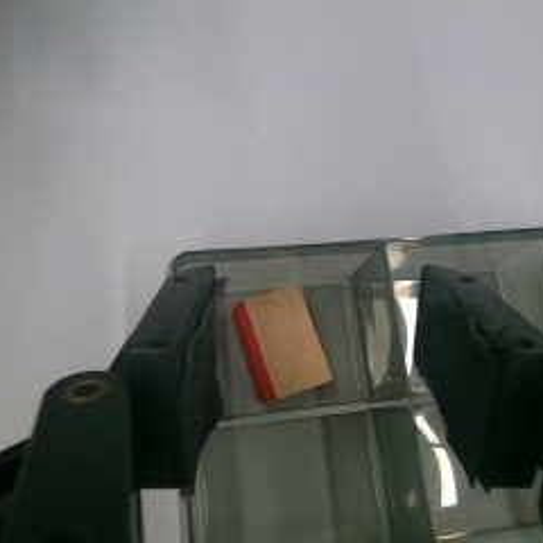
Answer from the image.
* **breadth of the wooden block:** 24 mm
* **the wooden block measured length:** 34 mm
